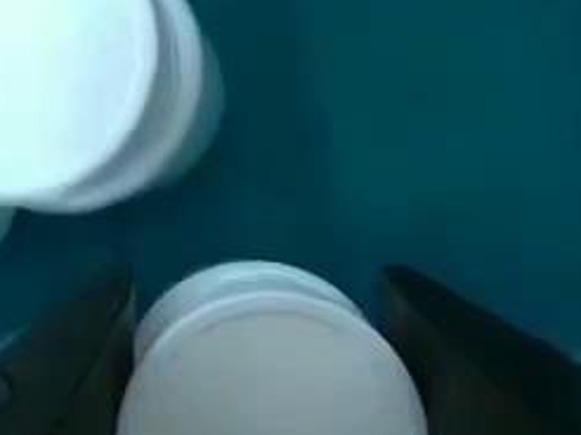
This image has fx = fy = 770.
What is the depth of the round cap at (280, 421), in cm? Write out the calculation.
True size ~ 3.4 cm
Edges: (119, 421), (426, 421)
Size in the image = 426 - 119 = 307 px
Depth = focal length * true size / size in the image = 770 * 3.4 / 307 = 8.5 cm
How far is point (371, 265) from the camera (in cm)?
15.3
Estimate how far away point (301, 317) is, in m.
0.085
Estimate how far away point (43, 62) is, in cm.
8.5
